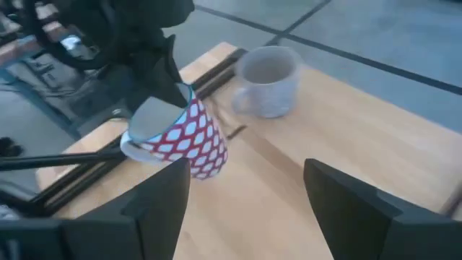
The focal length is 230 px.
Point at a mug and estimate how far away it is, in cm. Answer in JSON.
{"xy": [268, 66], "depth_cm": 42.8}
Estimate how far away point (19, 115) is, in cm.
215.5
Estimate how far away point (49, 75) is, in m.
2.199
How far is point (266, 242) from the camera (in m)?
0.424
